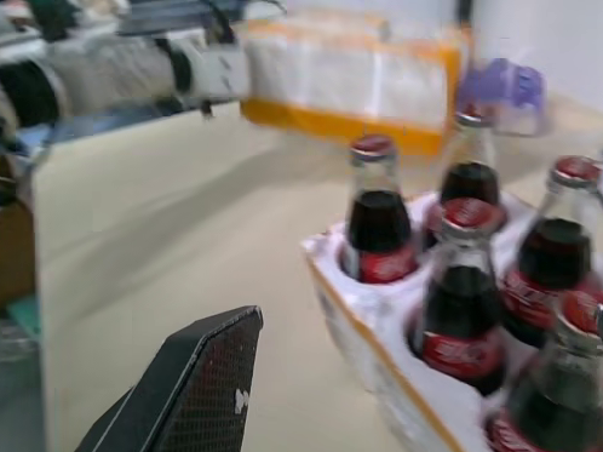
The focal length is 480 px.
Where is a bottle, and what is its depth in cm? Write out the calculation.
Position in the image: (379, 247)
Opposite edges: (378, 136), (378, 282)
Apparent span = 282 − 136 = 146 px
Physical span ≈ 9.3 cm
Depth = focal length × physical span / apparent span = 480 × 9.3 / 146 = 30.6 cm
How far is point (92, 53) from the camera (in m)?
0.444
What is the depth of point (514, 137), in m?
0.646
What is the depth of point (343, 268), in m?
0.326
